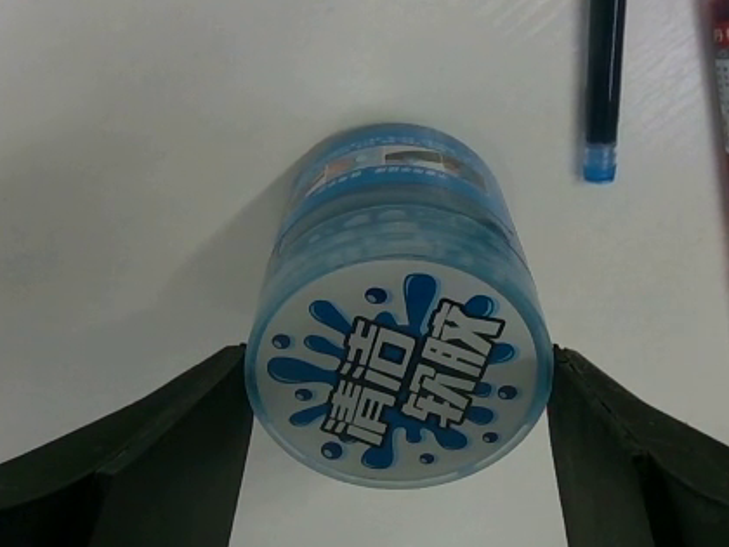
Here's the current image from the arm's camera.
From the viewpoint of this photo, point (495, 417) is 14 centimetres away.
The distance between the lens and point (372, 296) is 13 centimetres.
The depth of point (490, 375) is 14 centimetres.
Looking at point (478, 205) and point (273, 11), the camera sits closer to point (478, 205).
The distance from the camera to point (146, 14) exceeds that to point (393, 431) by 3 centimetres.
